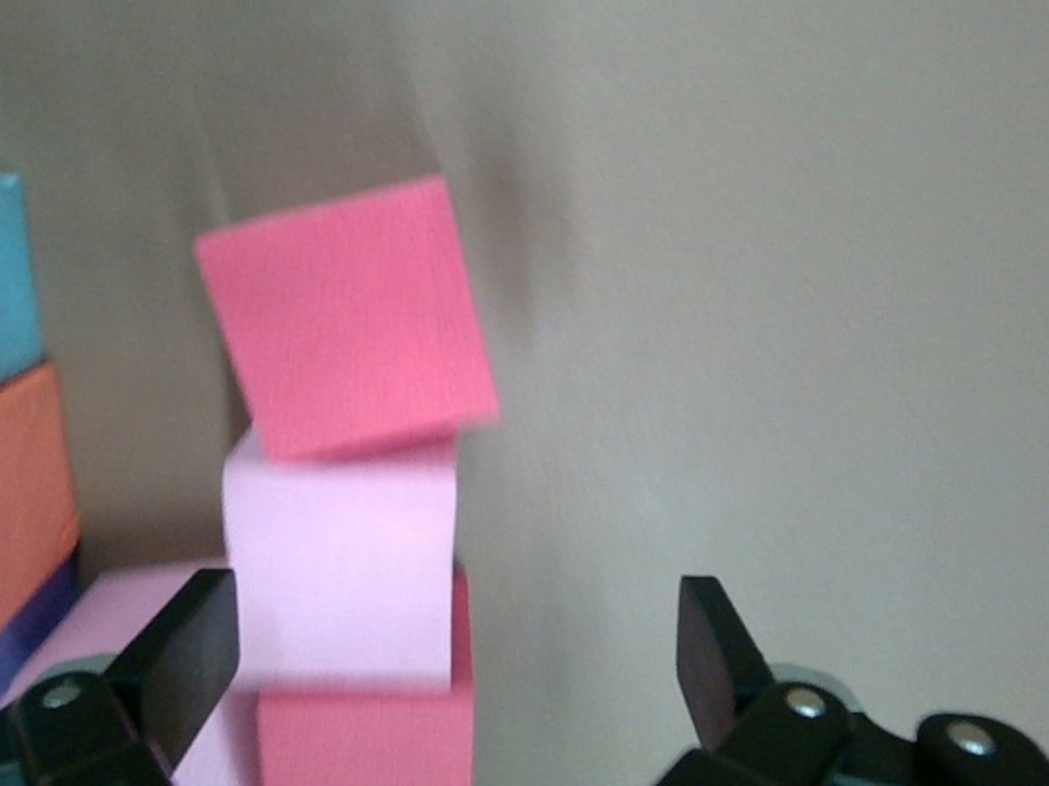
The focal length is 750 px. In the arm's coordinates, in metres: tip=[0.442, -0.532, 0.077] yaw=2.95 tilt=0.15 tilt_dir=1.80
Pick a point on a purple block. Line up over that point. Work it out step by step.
Purple block: at (339, 548)
Going straight down, the gripper lands at: (459, 555)
Gap right in the image: about -0.029 m
Gap up in the image: about 0.004 m
Image right, in the arm's axes = (cos(yaw), sin(yaw)) = (cos(2.95), sin(2.95)) = (-0.982, 0.190)
Image up, in the arm's axes = (-sin(yaw), cos(yaw)) = (-0.190, -0.982)
Move = gap right * image right + gap up * image up = -0.029 * (-0.982, 0.190) + 0.004 * (-0.190, -0.982) = (0.028, -0.009) m
Target = tip + move = (0.442, -0.532) + (0.028, -0.009) = (0.470, -0.541) m
Distance to move = sqrt(0.028^2 + (-0.009)^2) = 0.029 m
Lined up before the move (within 0.02 m)? 0.029 >= 0.02, so no
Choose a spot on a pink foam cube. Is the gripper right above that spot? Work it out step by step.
Pink foam cube: at (343, 306)
Going straight down, the gripper lands at: (459, 555)
Gap right in the image: about -0.024 m
Gap up in the image: about 0.065 m
Image right, in the arm's axes = (cos(yaw), sin(yaw)) = (cos(2.95), sin(2.95)) = (-0.982, 0.190)
Image up, in the arm's axes = (-sin(yaw), cos(yaw)) = (-0.190, -0.982)
Move = gap right * image right + gap up * image up = -0.024 * (-0.982, 0.190) + 0.065 * (-0.190, -0.982) = (0.011, -0.068) m
Target = tip + move = (0.442, -0.532) + (0.011, -0.068) = (0.453, -0.600) m
Distance to move = sqrt(0.011^2 + (-0.068)^2) = 0.069 m
Lined up (within 0.02 m)? 0.069 >= 0.02, so no
